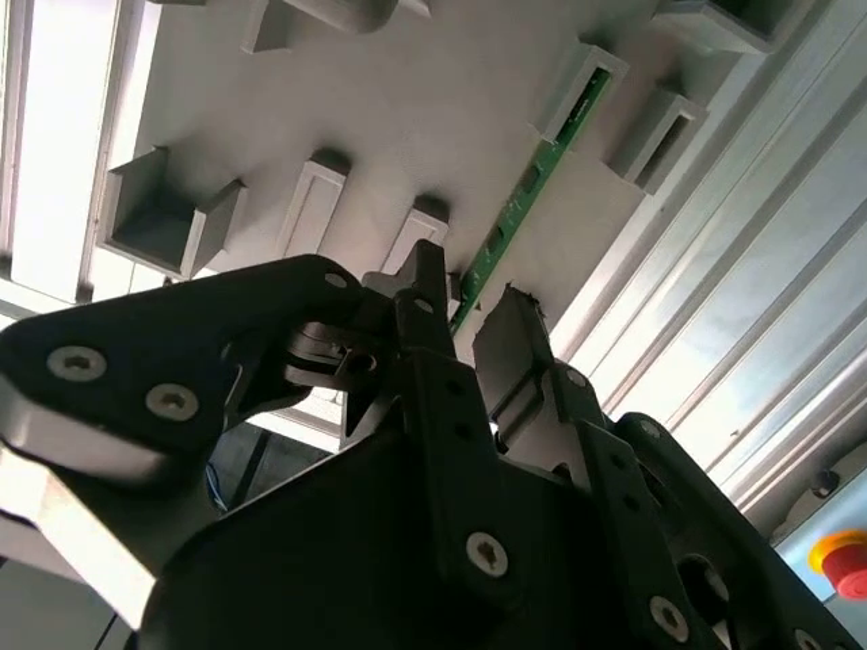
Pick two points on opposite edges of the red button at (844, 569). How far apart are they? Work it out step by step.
Real size ≈ 2.6 cm
Edges: (844, 546), (844, 597)
Apparent size = 597 - 546 = 51 px
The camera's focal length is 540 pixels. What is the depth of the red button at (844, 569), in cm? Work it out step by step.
Depth = focal length × real size / apparent size = 540 × 2.6 / 51 = 27.5 cm
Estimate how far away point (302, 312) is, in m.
0.101
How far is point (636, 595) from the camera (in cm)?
6.8
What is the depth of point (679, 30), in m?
0.198
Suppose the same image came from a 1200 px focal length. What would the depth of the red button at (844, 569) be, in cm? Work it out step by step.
Depth = focal length × real size / apparent size = 1200 × 2.6 / 51 = 61.2 cm
